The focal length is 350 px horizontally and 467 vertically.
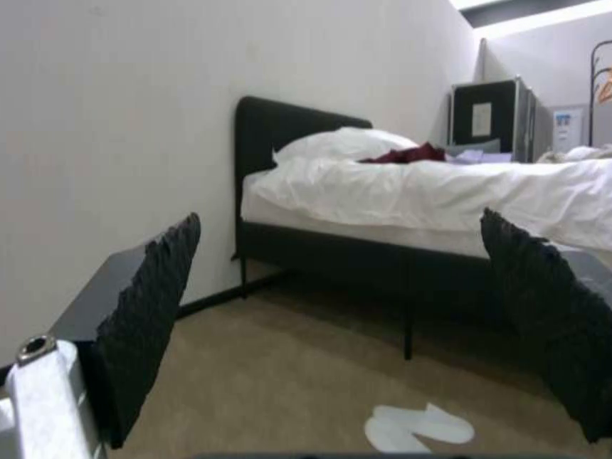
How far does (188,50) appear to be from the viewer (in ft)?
5.373

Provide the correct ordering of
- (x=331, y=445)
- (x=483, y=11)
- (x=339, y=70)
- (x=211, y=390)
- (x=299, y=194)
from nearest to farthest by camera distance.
(x=331, y=445)
(x=211, y=390)
(x=299, y=194)
(x=339, y=70)
(x=483, y=11)

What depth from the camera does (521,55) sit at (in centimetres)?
509.8

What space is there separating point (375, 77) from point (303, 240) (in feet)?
5.983

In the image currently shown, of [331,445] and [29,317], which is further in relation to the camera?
[29,317]

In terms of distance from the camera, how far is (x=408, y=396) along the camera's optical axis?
44.06 inches

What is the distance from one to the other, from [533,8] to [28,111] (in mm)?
6290

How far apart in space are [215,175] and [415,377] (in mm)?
1206

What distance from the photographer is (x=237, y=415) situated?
1058 millimetres

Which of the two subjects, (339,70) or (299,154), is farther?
(339,70)

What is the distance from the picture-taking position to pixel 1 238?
118.9 centimetres

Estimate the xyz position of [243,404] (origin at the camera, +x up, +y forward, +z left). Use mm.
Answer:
(-416, 1107, 199)

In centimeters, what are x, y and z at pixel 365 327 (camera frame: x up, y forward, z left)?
(-34.0, 160.2, -27.5)

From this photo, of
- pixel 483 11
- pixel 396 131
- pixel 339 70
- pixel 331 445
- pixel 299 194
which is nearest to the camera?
pixel 331 445

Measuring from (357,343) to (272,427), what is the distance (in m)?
0.556

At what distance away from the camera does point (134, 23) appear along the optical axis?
1444 millimetres

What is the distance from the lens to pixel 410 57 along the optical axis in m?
3.518

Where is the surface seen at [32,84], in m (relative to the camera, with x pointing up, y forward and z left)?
(0.376, 1.213, 0.943)

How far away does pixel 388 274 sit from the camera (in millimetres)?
1369

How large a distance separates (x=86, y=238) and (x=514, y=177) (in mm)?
1556

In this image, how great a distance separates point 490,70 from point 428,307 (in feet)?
17.193

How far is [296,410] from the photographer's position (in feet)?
3.536

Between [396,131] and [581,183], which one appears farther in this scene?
[396,131]
